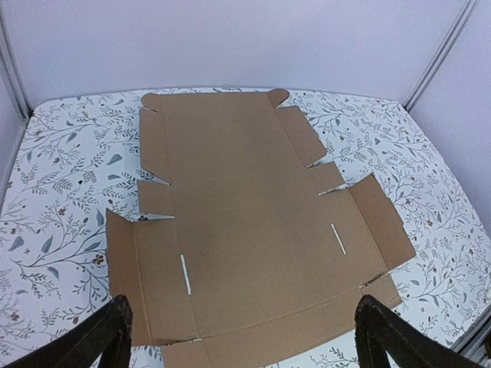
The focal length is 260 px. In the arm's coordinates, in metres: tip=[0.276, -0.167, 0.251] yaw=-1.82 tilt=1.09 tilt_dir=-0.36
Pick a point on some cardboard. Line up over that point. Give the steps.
Cardboard: pixel (261, 266)
Spot straight below the gripper: (201, 338)
Offset right in the picture ≈ 0.081 m
Offset up in the picture ≈ 0.107 m
Picture right, in the arm's axes = (cos(yaw), sin(yaw)) = (cos(-1.82), sin(-1.82)) = (-0.247, -0.969)
Picture up, in the arm's axes = (-sin(yaw), cos(yaw)) = (0.969, -0.247)
Move = offset right × picture right + offset up × picture up = 0.081 × (-0.247, -0.969) + 0.107 × (0.969, -0.247) = (0.084, -0.105) m
Target = tip + move = (0.276, -0.167) + (0.084, -0.105) = (0.360, -0.272) m
Distance to move = √(0.084² + (-0.105)²) = 0.134 m
Lined up before the move (within 0.02 m)? 0.134 ≥ 0.02, so no
